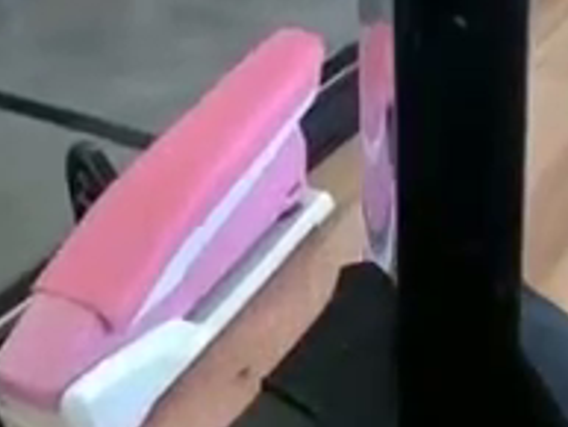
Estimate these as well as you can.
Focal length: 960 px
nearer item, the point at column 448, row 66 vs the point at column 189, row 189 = The point at column 448, row 66.
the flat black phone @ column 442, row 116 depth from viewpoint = 7.5 centimetres.
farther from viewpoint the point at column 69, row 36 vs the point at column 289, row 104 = The point at column 69, row 36.
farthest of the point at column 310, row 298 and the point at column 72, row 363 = The point at column 310, row 298.
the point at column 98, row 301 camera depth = 29.5 centimetres.
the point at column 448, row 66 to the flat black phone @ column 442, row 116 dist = 0.4 centimetres.
